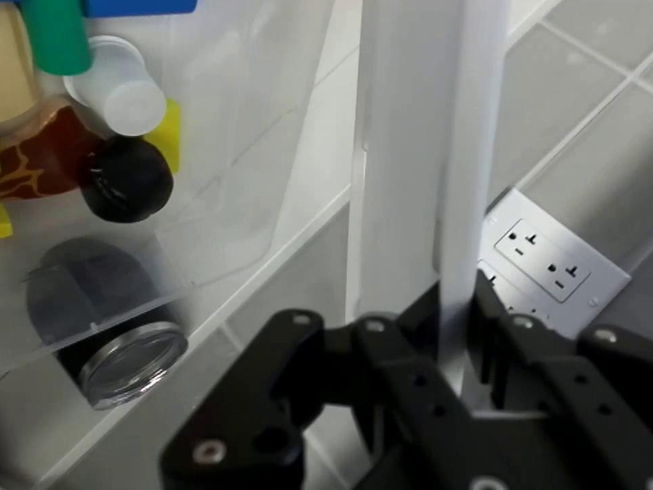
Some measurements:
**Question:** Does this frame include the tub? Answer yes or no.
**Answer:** Yes.

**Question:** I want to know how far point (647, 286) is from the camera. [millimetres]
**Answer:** Around 336 mm.

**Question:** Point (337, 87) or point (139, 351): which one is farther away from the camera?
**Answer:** Point (337, 87) is further away.

